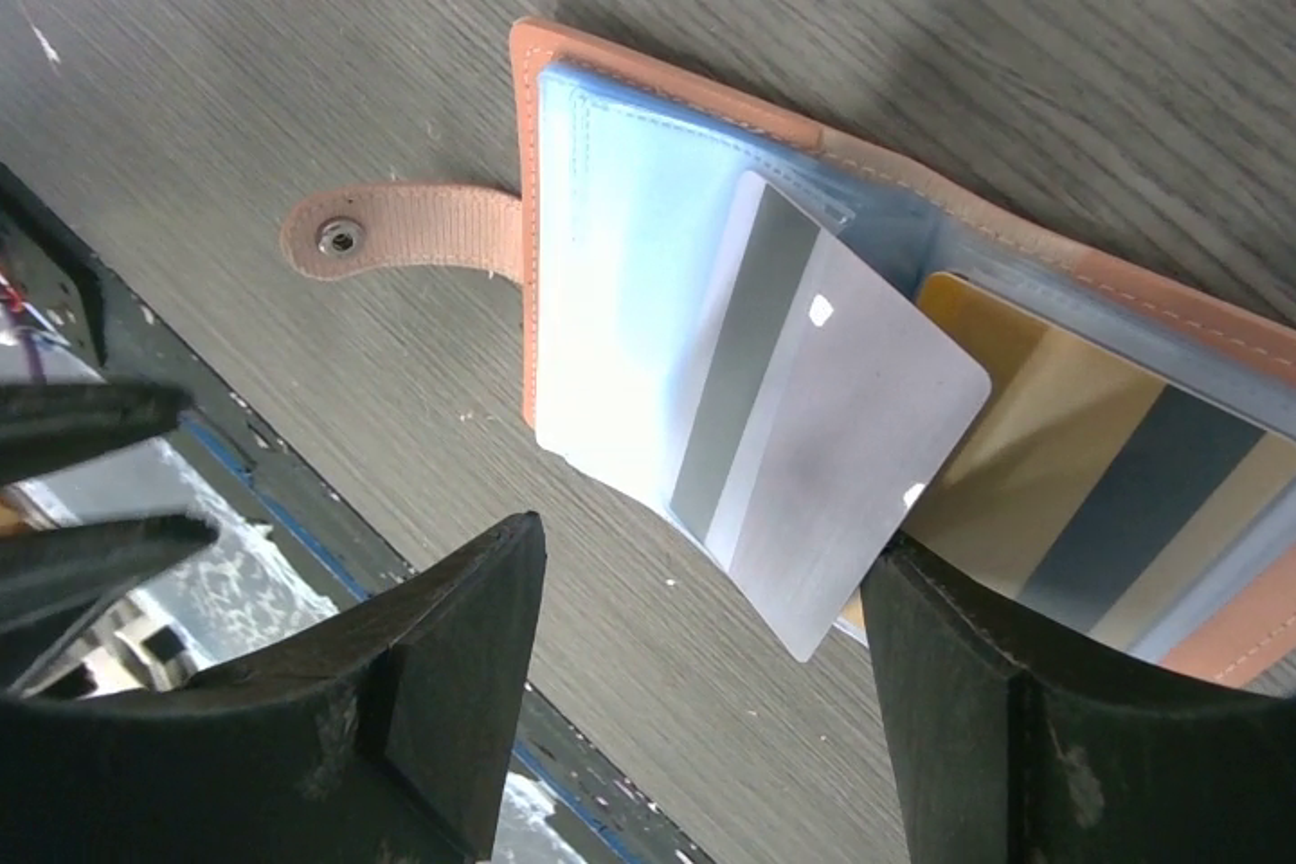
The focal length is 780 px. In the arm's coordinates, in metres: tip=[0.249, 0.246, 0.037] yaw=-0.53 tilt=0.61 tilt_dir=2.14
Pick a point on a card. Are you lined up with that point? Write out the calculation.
Card: at (1107, 481)
Where the gripper would land, going straight down: (735, 497)
Error right in the image: about 0.062 m
Error up in the image: about 0.032 m
Image right, in the arm's axes = (cos(yaw), sin(yaw)) = (cos(-0.53), sin(-0.53)) = (0.863, -0.506)
Image up, in the arm's axes = (-sin(yaw), cos(yaw)) = (0.506, 0.863)
Move = error right * image right + error up * image up = 0.062 * (0.863, -0.506) + 0.032 * (0.506, 0.863) = (0.070, -0.004) m
New position = tip + move = (0.249, 0.246) + (0.070, -0.004) = (0.319, 0.242) m
Distance to move = sqrt(0.070^2 + (-0.004)^2) = 0.070 m
Lined up (within 0.02 m)? 0.070 >= 0.02, so no
